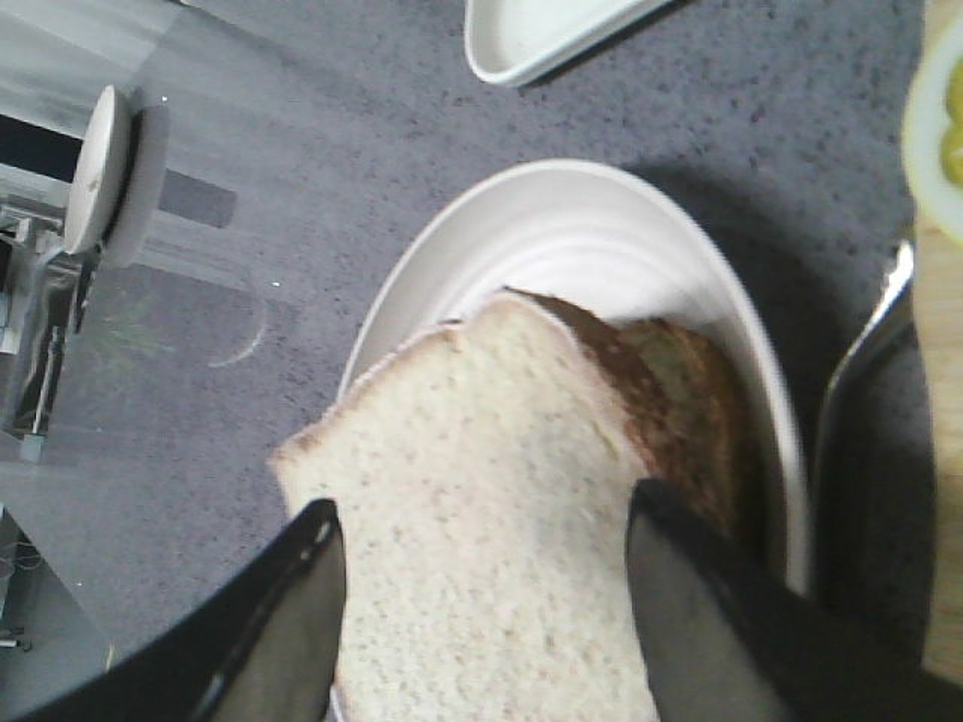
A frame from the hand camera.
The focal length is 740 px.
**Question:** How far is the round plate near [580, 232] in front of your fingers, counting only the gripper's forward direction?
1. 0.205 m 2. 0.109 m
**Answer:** 2. 0.109 m

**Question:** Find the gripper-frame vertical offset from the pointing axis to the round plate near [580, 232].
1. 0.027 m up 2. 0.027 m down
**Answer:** 1. 0.027 m up

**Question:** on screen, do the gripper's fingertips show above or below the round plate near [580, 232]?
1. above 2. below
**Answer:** 2. below

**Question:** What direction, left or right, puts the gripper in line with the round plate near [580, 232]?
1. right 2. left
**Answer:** 1. right

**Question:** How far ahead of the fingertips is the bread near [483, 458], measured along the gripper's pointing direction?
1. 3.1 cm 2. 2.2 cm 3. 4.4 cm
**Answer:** 3. 4.4 cm

